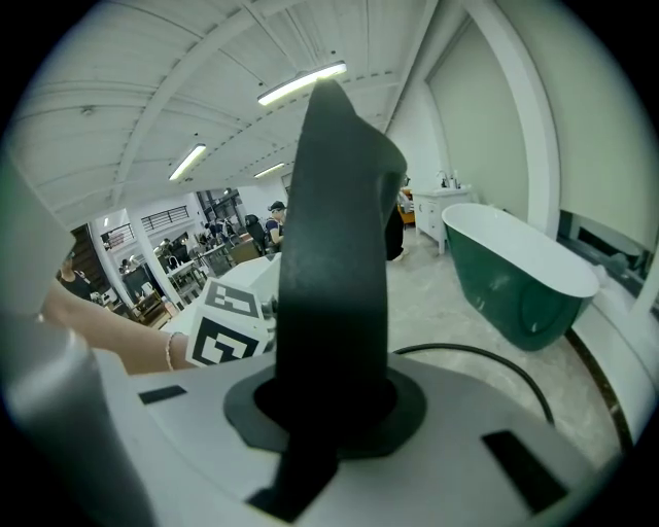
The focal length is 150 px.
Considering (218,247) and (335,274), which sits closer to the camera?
(335,274)

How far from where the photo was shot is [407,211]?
9.057 ft

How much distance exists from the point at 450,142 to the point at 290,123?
10.183ft

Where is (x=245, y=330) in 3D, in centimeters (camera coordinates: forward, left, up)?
(11.7, 7.3, -5.6)

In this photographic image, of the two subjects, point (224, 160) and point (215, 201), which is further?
point (215, 201)

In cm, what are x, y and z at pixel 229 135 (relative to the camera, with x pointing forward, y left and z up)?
(216.8, 198.8, 254.4)

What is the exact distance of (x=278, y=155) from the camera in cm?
421.4

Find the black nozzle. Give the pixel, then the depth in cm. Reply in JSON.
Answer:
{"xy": [335, 258], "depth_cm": 6.3}

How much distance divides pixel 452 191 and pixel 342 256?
7.072ft

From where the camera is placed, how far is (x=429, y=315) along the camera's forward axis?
1.071 metres

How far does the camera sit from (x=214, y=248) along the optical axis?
3884mm

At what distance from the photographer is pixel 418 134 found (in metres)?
2.144

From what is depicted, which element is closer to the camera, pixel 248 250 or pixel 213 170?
pixel 248 250

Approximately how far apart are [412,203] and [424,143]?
3.723 feet

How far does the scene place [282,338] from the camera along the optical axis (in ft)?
0.205

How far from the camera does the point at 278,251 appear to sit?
7.308 feet

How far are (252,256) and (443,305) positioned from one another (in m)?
2.614

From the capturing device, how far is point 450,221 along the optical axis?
1.063 meters
